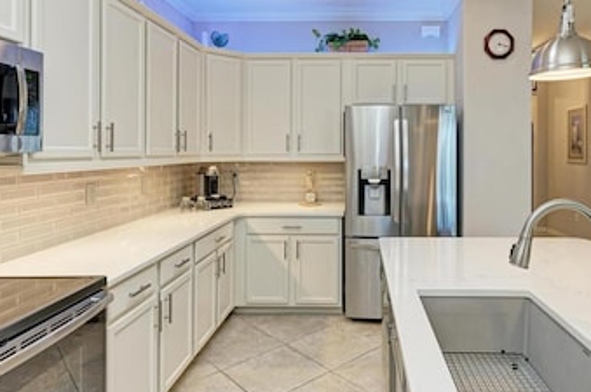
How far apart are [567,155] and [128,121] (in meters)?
6.11

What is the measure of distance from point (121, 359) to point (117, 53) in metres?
1.53

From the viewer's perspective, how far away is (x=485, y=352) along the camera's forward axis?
1608mm

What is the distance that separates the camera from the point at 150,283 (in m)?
2.34

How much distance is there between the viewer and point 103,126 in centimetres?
235

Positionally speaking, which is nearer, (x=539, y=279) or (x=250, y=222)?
(x=539, y=279)

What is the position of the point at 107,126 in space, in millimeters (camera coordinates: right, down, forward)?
(-940, -373, 2377)

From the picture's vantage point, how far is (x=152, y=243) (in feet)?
8.62

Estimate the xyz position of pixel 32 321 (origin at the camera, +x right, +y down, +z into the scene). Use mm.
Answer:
(-795, 373, 1544)

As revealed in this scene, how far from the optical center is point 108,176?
3032 mm

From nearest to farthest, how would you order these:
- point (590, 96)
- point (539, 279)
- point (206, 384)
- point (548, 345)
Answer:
point (548, 345) < point (539, 279) < point (206, 384) < point (590, 96)

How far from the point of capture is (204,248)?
10.1ft

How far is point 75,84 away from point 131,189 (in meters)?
1.28

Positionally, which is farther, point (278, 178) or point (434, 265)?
point (278, 178)

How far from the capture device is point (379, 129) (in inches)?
134

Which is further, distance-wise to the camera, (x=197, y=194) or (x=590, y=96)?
(x=590, y=96)

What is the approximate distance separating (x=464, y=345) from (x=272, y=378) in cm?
155

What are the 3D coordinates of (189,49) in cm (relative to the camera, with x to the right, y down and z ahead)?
(-80, -114, 343)

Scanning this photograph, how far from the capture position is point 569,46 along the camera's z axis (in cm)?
167

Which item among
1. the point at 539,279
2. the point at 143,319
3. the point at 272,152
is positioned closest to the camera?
the point at 539,279

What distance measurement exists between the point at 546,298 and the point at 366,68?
2.81 metres

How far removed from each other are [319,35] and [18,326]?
3.44 m

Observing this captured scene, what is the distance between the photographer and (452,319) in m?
1.61
